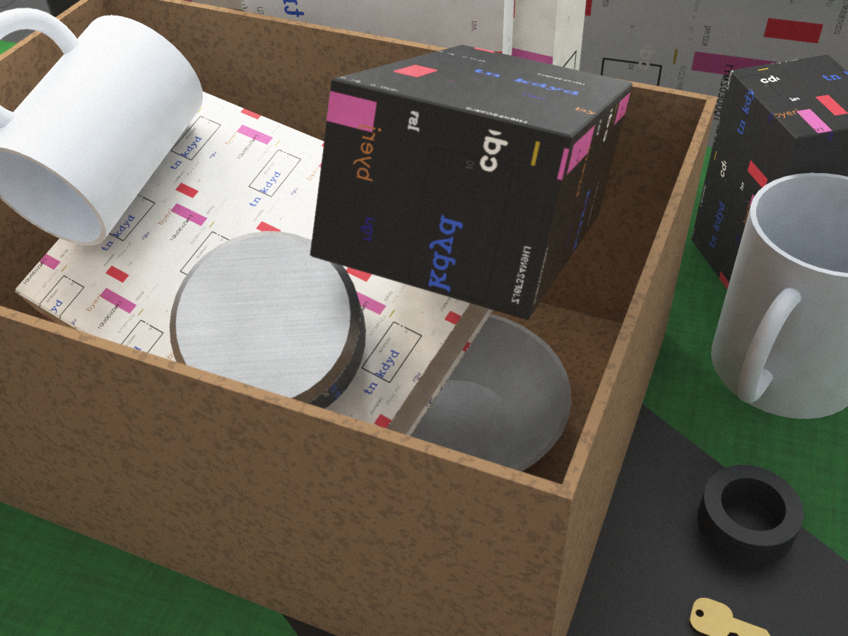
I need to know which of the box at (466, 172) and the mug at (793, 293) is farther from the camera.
the mug
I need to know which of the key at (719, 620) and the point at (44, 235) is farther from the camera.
the point at (44, 235)
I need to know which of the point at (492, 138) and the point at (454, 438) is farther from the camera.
the point at (454, 438)
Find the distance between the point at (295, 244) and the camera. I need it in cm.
41.4 cm
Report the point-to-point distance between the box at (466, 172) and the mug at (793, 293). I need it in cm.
22.5 cm
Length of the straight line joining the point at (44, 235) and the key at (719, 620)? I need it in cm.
45.0 cm
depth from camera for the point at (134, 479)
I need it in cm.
41.8 cm
